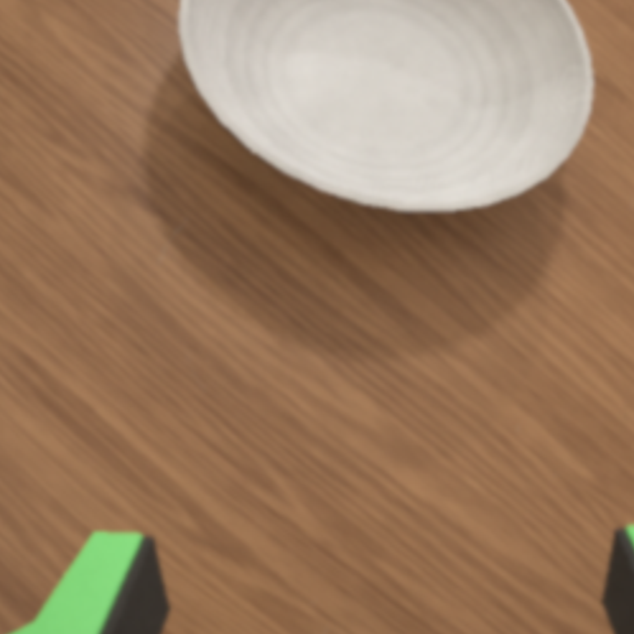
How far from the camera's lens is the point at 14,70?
0.938 feet

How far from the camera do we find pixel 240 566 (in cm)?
23.9

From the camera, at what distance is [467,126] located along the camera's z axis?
0.305 m

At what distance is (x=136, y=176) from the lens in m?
0.278

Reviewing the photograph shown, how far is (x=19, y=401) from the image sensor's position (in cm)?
24.5

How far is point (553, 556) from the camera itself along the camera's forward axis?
0.256 m

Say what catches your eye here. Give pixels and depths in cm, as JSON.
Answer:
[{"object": "bowl", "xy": [385, 49], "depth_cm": 31.2}]

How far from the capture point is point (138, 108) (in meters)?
0.288

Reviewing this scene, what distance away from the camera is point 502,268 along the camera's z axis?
0.952ft
